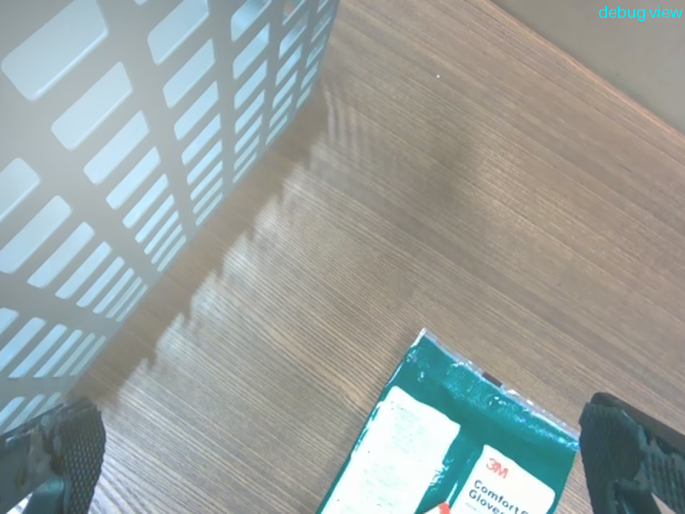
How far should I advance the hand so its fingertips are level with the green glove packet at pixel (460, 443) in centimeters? 14.8
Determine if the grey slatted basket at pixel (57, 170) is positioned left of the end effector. Yes
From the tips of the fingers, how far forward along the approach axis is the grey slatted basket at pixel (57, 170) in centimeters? 5.7
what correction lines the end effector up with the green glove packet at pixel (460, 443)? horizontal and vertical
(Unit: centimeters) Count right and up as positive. (7.5, -17.0)
